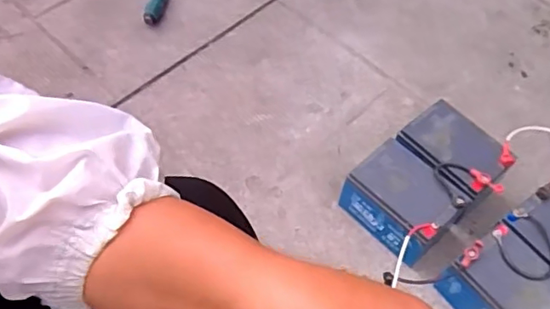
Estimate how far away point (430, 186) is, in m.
0.797
